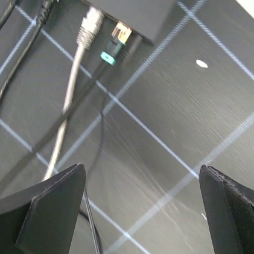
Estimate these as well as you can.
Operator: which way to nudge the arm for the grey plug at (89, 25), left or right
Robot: To reach the grey plug at (89, 25), the hand has to go left.
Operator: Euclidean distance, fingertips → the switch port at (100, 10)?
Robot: From the fingertips, the distance to the switch port at (100, 10) comes to 14.8 cm.
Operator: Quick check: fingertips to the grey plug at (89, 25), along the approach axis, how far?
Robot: The gripper's remaining advance to be level with the grey plug at (89, 25) is 13.2 cm.
